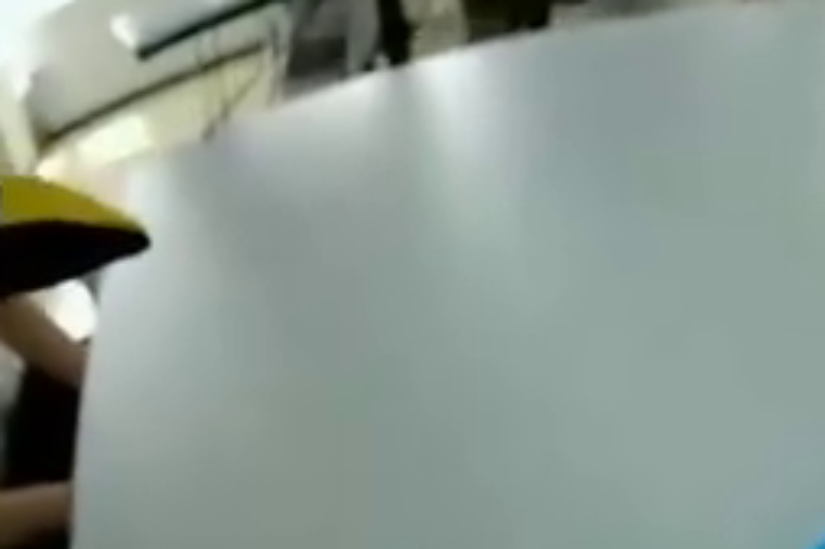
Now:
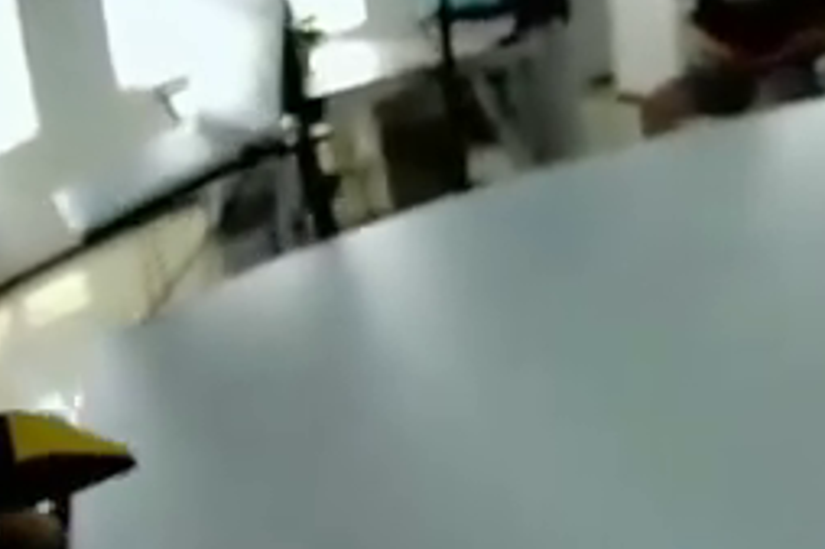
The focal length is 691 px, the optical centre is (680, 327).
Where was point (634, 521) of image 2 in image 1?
[718, 376]
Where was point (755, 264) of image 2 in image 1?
out of view
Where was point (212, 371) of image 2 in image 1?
[263, 191]
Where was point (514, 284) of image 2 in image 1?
[600, 120]
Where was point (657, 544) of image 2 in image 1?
[742, 404]
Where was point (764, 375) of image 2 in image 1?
out of view
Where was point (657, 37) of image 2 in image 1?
out of view
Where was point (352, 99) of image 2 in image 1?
out of view
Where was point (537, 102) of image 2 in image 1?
out of view
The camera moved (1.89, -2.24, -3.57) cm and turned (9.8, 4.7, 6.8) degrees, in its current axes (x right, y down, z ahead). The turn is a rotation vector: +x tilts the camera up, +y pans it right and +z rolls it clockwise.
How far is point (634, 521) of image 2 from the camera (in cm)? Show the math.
In image 1: (718, 376)
Lens distortion: small
Corrected for the turn = (718, 376) rotated by (-9.8, -4.7, -6.8) degrees = (674, 495)
Shift in x = 674 − 634 = 40 px
Pixels from centre = 674 − 680 = -6 px
Depth = (focal length × move right − pixels from centre × move ahead) / shift = (691 × 1.89 − (-6) × (-3.57)) / 40 = (1305.99 − 21.42) / 40 = 1284.57 / 40 = 32.1 cm
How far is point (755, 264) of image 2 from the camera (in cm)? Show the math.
In image 1: out of view, so can't triangulate
Depth ≈ 53.8 cm
